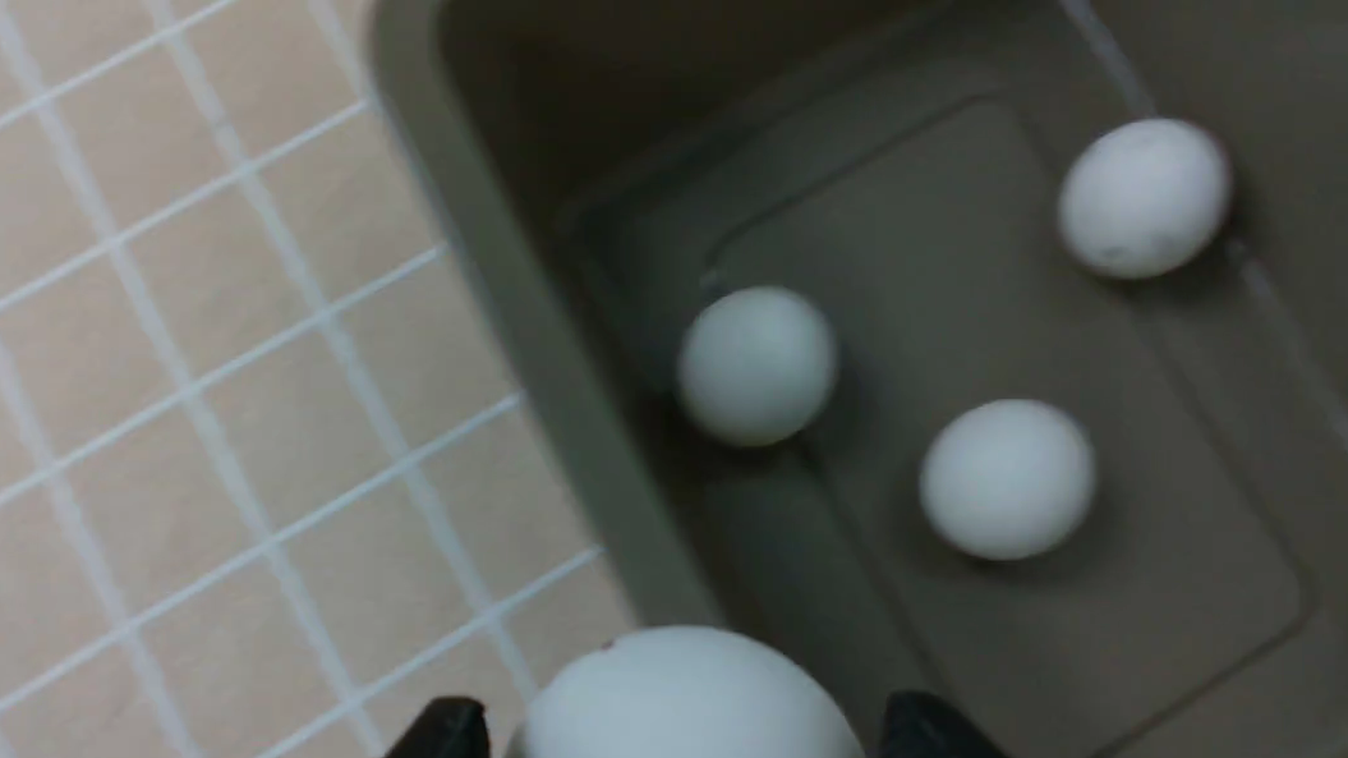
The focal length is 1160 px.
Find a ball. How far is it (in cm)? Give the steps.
Position in the image: (1008, 468)
Edges: (920, 480), (1095, 480)
Size in the image = 1095 - 920 = 175 px
True size ≈ 4.1 cm
Distance from the camera = focal length × true size / size in the image = 1160 × 4.1 / 175 = 27.2 cm
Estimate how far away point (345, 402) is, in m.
0.311
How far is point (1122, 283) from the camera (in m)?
0.323
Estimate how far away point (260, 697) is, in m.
0.296
